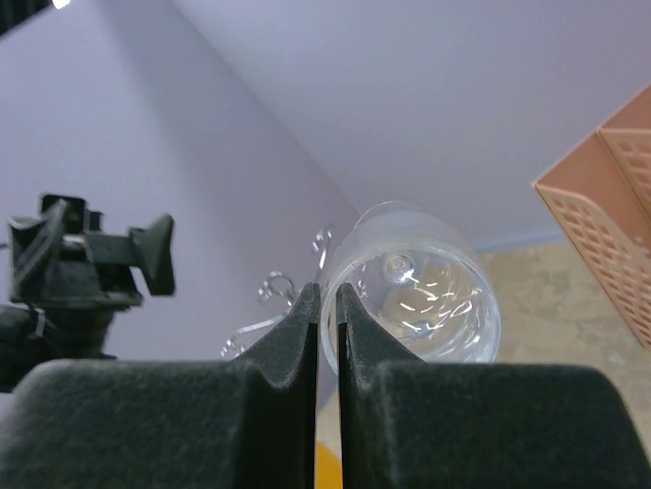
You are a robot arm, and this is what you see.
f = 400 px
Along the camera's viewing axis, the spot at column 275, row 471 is 4.9 cm out.
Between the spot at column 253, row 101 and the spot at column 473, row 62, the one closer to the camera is the spot at column 473, row 62.
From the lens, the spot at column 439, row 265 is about 15.9 cm away.
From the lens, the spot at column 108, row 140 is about 75.9 cm away.
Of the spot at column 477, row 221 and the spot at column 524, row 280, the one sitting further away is the spot at column 477, row 221.
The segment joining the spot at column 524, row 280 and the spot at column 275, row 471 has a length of 75.3 cm.
